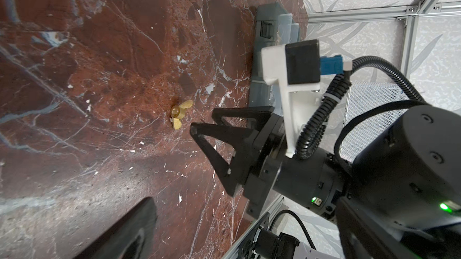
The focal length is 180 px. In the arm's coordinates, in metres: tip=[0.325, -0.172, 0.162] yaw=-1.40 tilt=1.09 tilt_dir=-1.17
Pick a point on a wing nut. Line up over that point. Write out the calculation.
Wing nut: pixel (180, 114)
Going straight down, the gripper lands at: (104, 144)
Gap right in the picture ≈ 0.076 m
Gap up in the picture ≈ 0.007 m
Picture right, in the arm's axes = (cos(yaw), sin(yaw)) = (cos(-1.40), sin(-1.40)) = (0.170, -0.985)
Picture up, in the arm's axes = (-sin(yaw), cos(yaw)) = (0.985, 0.170)
Move = gap right × picture right + gap up × picture up = 0.076 × (0.170, -0.985) + 0.007 × (0.985, 0.170) = (0.020, -0.074) m
Target = tip + move = (0.325, -0.172) + (0.020, -0.074) = (0.345, -0.246) m
Distance to move = √(0.020² + (-0.074)²) = 0.077 m
Lined up to begin with (within 0.02 m)? 0.077 ≥ 0.02, so no
